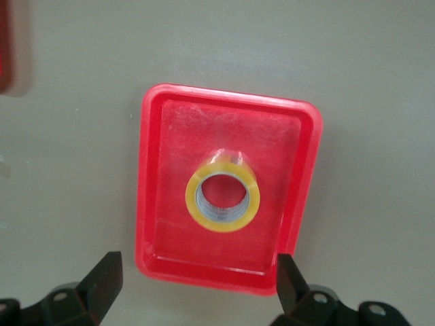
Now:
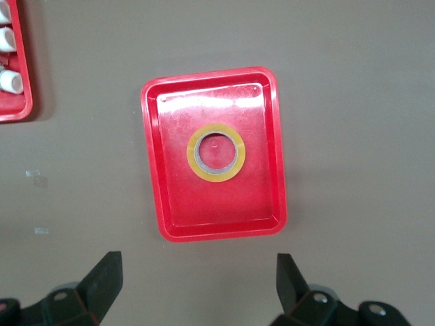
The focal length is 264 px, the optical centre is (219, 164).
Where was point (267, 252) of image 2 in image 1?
[252, 307]
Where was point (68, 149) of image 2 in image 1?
[42, 139]
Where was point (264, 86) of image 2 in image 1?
[304, 126]
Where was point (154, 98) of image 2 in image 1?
[160, 107]
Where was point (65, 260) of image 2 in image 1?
[22, 261]
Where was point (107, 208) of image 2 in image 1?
[80, 218]
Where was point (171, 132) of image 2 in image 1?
[173, 152]
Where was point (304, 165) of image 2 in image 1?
[323, 228]
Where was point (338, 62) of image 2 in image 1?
[407, 117]
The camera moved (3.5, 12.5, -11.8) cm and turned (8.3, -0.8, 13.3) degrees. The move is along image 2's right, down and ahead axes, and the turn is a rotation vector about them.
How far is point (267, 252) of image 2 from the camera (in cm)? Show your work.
Match in image 1: (252, 307)
Lens distortion: small
With the camera's turn undone = (252, 307) rotated by (-8.3, 0.8, -13.3) degrees = (299, 348)
Shift in y = 348 - 252 = 96 px
Pixels from centre = 348 - 164 = 184 px
Depth = (focal length * move down - pixels from centre * move ahead) / shift = (264 * 12.5 - 184 * (-11.8)) / 96 = (3300 - (-2171.2)) / 96 = 5471.2 / 96 = 57.0 cm
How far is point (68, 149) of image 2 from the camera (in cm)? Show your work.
Match in image 1: (42, 139)
Lens distortion: small
With the camera's turn undone = (42, 139) rotated by (-8.3, 0.8, -13.3) degrees = (49, 218)
Shift in y = 218 - 149 = 69 px
Pixels from centre = 218 - 164 = 54 px
Depth = (focal length * move down - pixels from centre * move ahead) / shift = (264 * 12.5 - 54 * (-11.8)) / 69 = (3300 - (-637.2)) / 69 = 3937.2 / 69 = 57.1 cm
